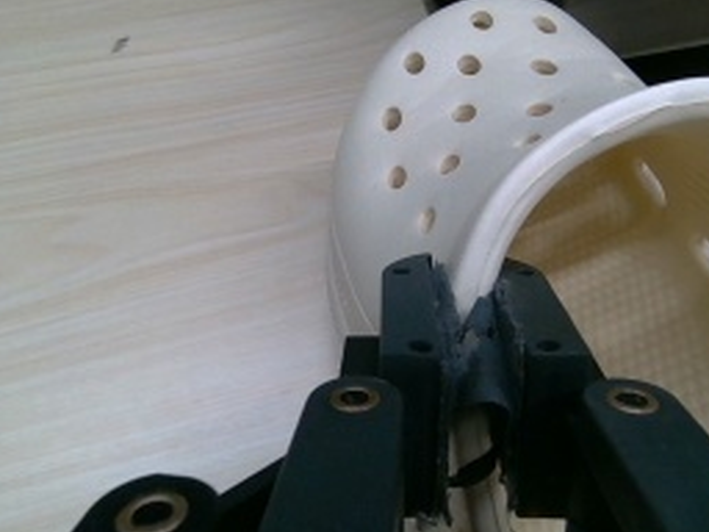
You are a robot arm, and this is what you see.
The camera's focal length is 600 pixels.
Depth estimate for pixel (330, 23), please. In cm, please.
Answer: 33.7 cm
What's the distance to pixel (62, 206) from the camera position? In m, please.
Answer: 0.263 m
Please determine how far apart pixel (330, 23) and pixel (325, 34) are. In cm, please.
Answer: 1.1 cm
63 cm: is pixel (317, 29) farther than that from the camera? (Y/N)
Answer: N
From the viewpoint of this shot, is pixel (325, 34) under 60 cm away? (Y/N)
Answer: Y
